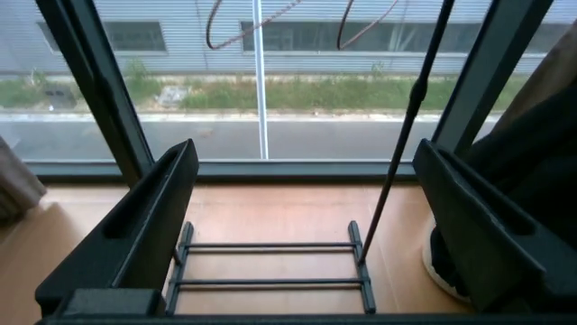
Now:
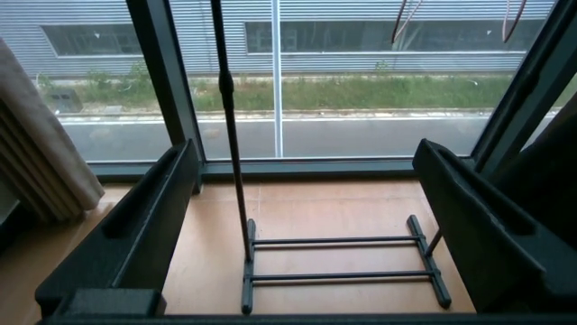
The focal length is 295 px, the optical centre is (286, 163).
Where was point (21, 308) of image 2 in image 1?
out of view
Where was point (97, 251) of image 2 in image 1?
on the gripper
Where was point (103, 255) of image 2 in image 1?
on the gripper
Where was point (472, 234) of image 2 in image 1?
on the gripper
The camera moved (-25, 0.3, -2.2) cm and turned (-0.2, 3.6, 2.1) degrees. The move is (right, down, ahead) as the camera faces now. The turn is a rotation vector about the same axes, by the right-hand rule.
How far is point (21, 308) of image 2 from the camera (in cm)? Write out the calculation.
Same point in image 1: out of view, so can't triangulate
Depth by eye ≈ 112.7 cm
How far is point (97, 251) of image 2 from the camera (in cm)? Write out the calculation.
Same point in image 1: it moves with the camera, so can't triangulate
Depth by eye ≈ 13.2 cm
